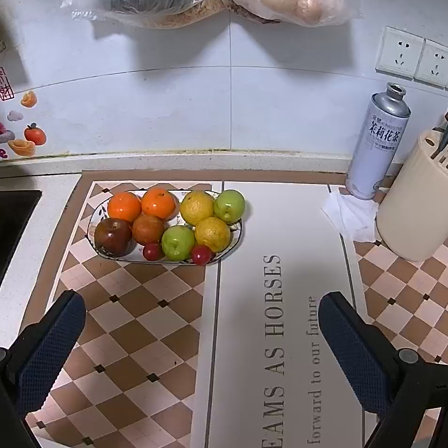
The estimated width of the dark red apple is 6.6 centimetres.
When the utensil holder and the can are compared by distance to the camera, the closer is the utensil holder.
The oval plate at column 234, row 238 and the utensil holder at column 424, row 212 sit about 33.1 centimetres from each other.
